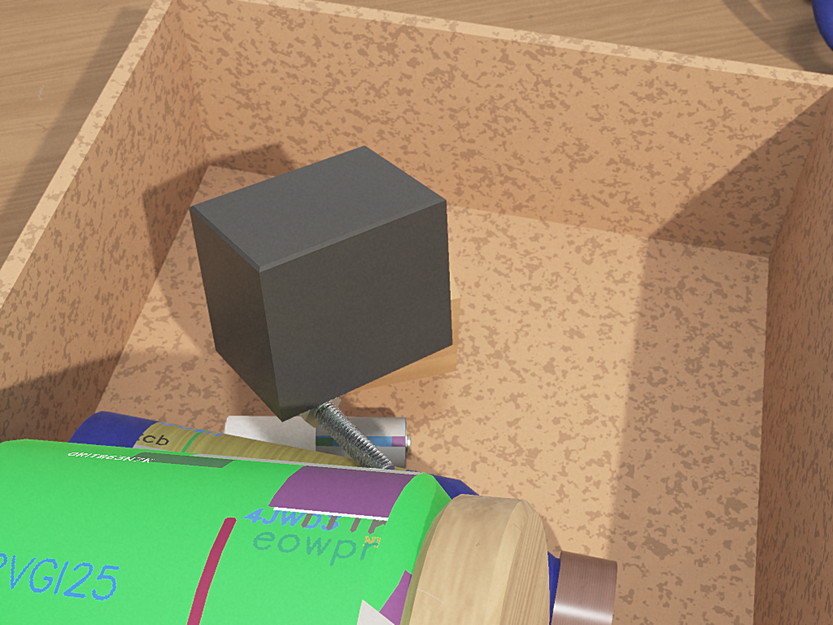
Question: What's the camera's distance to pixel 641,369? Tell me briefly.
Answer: The estimated depth of pixel 641,369 from the camera is 0.353m.

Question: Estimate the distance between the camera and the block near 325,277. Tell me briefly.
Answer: The block near 325,277 appears at a camera distance of 0.256m.

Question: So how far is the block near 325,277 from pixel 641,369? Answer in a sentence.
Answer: The segment joining the block near 325,277 and pixel 641,369 has a length of 0.133m.

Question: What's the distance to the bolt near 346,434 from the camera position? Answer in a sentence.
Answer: In this image, the depth of the bolt near 346,434 is roughly 0.274m.

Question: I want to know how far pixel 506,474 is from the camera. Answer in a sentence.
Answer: From where the picture was taken, pixel 506,474 is about 0.330m away.

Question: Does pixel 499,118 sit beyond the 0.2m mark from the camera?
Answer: yes

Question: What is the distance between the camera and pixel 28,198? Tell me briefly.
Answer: The camera depth at pixel 28,198 is 0.400m.

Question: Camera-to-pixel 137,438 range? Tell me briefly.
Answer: Along the camera's viewing axis, pixel 137,438 is 0.277m out.

